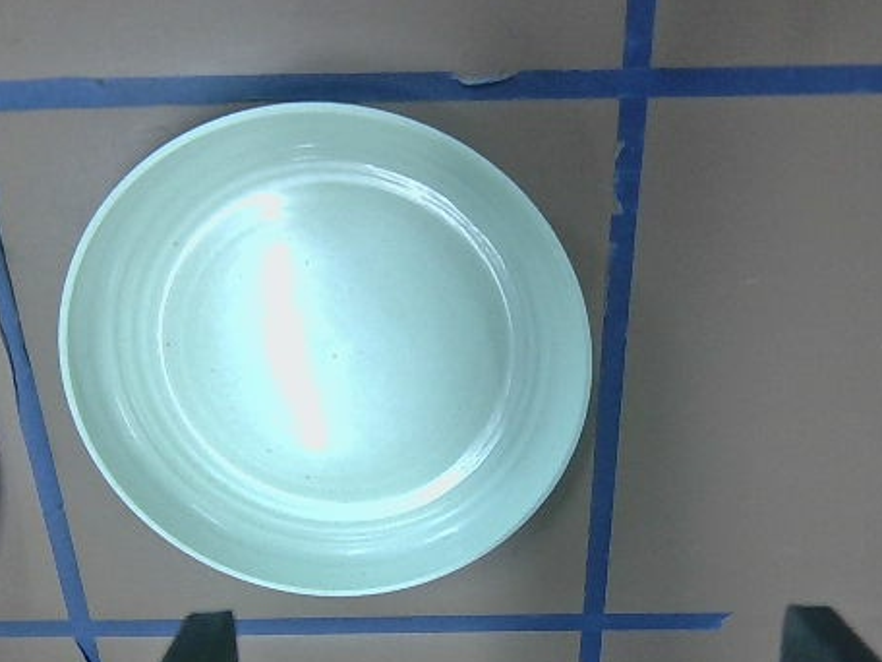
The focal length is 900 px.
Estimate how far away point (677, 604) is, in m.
0.411
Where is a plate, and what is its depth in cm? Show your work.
Pixel: (325, 333)
Edge pixels: (60, 349), (590, 349)
Size in the image = 590 - 60 = 530 px
Real size ≈ 19.4 cm
Distance = focal length × real size / size in the image = 900 × 19.4 / 530 = 32.9 cm
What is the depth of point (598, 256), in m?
0.340
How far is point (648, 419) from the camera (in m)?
0.370
